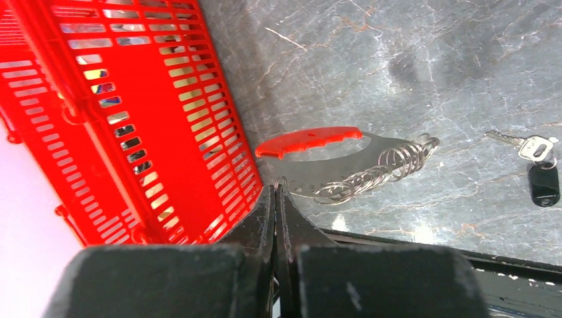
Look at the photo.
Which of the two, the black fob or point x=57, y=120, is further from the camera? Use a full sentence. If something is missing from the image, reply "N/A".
Of the black fob and point x=57, y=120, the one sitting further away is point x=57, y=120.
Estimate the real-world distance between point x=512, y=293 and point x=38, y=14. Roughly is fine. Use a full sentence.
The segment joining point x=512, y=293 and point x=38, y=14 has a length of 599 mm.
